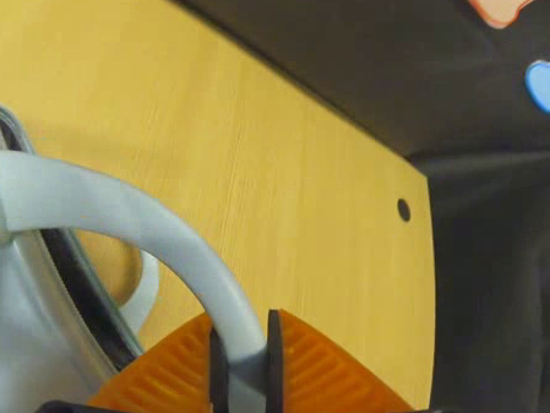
Query: Find the real distance, not the image one, between the curved white handle near x=110, y=211 and point x=41, y=18. (in centimetres) Leave out the unit.
Result: 39.0
Query: Find the real distance, not the image one, between point x=130, y=199 and point x=495, y=395. (in centimetres) Leave out the unit.
Result: 113.5
Query: Find the real distance, not the image one, between point x=192, y=31 and point x=544, y=391. (in centimetres) Leave out the unit.
Result: 123.2
